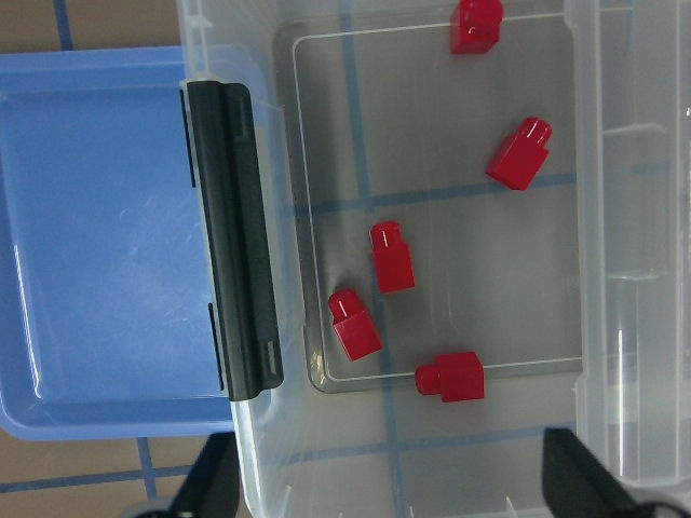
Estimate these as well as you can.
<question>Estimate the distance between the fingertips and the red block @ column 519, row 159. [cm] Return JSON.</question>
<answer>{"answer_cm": 30.4}</answer>
